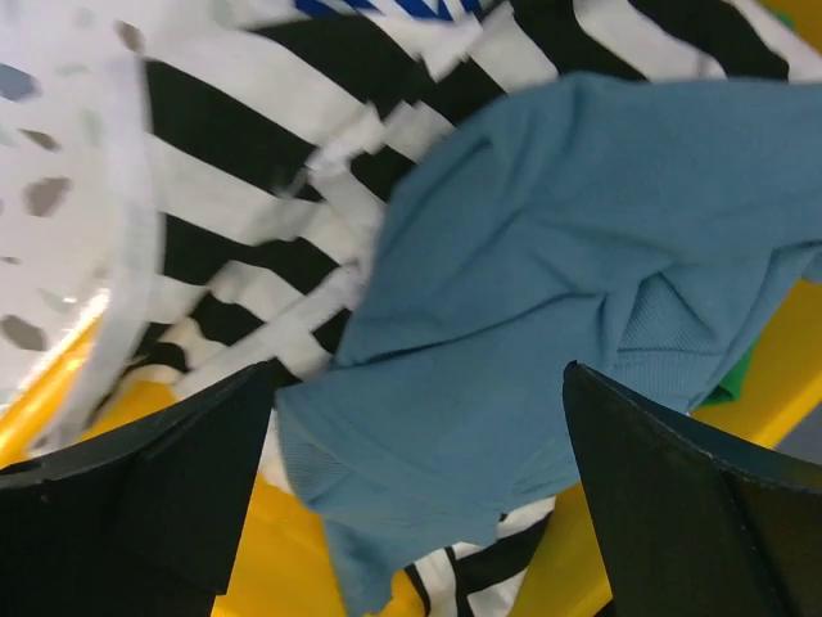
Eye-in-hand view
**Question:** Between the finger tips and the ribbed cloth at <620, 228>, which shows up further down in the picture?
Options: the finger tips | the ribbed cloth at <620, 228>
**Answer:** the finger tips

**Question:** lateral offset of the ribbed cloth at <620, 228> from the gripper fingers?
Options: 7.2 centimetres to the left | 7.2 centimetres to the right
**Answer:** 7.2 centimetres to the right

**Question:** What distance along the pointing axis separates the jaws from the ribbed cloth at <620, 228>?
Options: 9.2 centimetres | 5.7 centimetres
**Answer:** 5.7 centimetres

